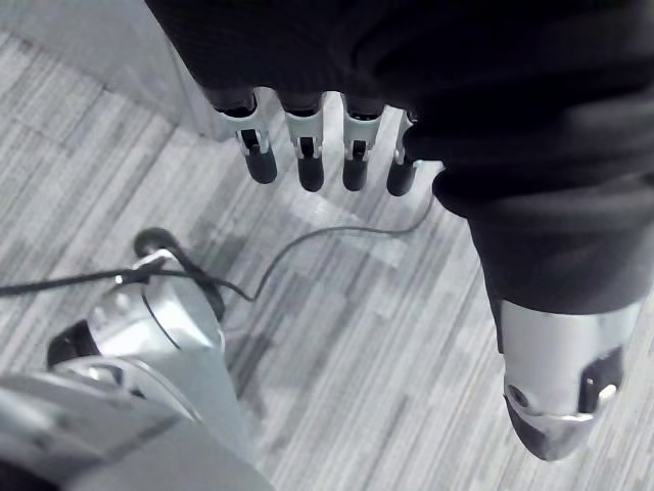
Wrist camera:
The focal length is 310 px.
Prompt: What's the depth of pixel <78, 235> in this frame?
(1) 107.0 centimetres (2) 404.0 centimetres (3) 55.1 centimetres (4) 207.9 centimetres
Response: 3

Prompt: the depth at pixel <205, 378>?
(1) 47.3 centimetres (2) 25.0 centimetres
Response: 2

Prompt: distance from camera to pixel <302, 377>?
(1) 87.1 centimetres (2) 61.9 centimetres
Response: 2

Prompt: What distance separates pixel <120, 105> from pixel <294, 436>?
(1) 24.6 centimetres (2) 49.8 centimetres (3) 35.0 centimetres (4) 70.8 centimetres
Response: 4

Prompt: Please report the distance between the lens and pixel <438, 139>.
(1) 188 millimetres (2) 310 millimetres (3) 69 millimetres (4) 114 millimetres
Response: 3

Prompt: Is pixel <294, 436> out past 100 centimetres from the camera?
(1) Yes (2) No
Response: 2

